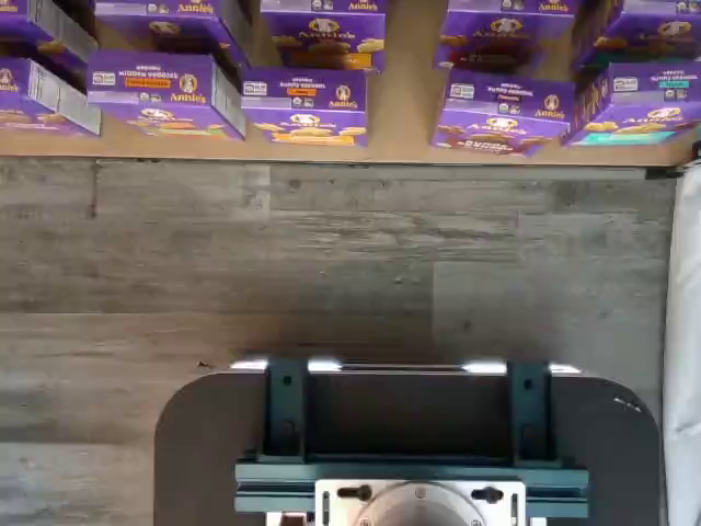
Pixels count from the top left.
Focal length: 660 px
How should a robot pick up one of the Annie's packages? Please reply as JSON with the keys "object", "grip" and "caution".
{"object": "Annie's box", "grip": "hold it gently by two opposite sides", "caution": "avoid crushing the box or knocking over its neighbours"}

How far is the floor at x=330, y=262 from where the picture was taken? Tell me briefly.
Depth: 98.6 cm.

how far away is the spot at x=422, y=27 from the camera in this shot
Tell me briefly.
About 91.0 cm from the camera.

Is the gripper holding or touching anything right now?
No, nothing visible.

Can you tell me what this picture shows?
A view looking down past dark robot hardware at a wood-look floor, with rows of purple Annie's boxes lined up on a tan surface along the far side.

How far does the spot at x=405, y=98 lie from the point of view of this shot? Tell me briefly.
91.1 cm from the camera.

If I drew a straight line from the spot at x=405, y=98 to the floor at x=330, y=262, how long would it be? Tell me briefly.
Estimated: 26.0 cm.

